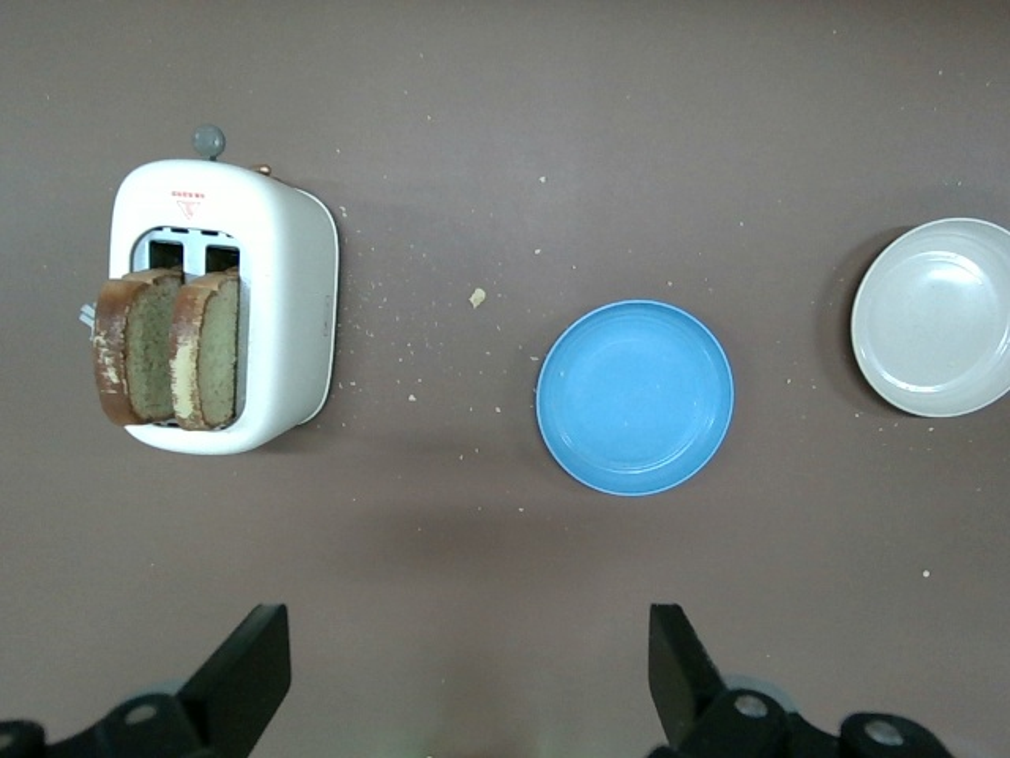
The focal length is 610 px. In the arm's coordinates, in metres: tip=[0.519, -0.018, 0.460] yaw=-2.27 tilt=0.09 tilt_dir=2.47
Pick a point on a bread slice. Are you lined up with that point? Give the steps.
Bread slice: pixel (134, 303)
Spot straight below the gripper: (498, 367)
Gap right in the picture: about -0.227 m
Gap up in the picture: about 0.079 m
Picture right, in the arm's axes = (cos(yaw), sin(yaw)) = (cos(-2.27), sin(-2.27)) = (-0.644, -0.765)
Picture up, in the arm's axes = (-sin(yaw), cos(yaw)) = (0.765, -0.644)
Move = gap right * picture right + gap up * picture up = -0.227 * (-0.644, -0.765) + 0.079 * (0.765, -0.644) = (0.207, 0.123) m
New position = tip + move = (0.519, -0.018) + (0.207, 0.123) = (0.726, 0.105) m
Length of the move = sqrt(0.207^2 + 0.123^2) = 0.241 m
Lined up (within 0.02 m)? 0.241 >= 0.02, so no
